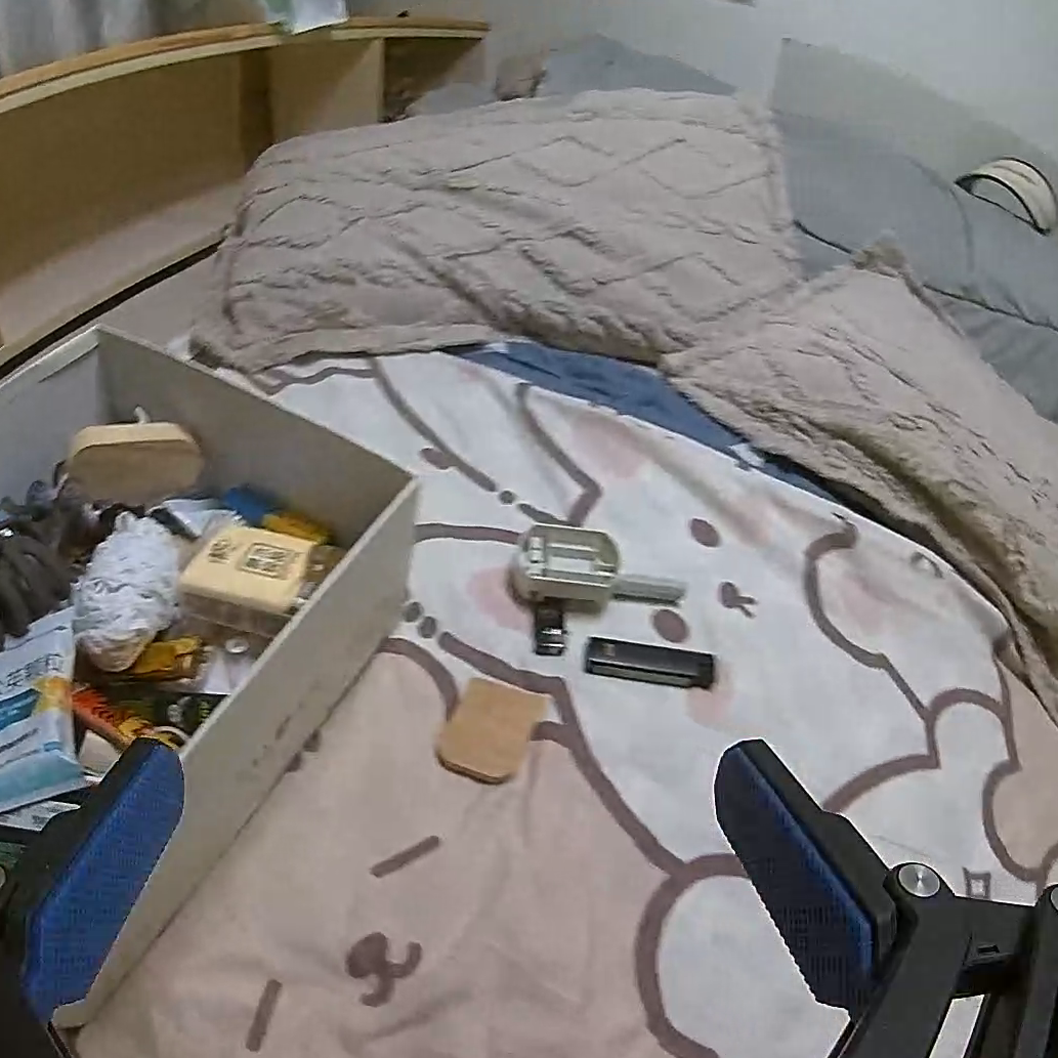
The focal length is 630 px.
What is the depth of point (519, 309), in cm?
57.0
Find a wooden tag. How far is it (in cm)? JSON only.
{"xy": [494, 730], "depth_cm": 32.0}
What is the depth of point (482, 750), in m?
0.312
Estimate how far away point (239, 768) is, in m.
0.246
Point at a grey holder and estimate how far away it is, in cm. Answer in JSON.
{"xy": [570, 566], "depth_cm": 37.3}
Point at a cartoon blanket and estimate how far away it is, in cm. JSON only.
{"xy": [550, 935], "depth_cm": 25.1}
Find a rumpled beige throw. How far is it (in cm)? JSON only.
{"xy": [960, 433], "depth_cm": 40.7}
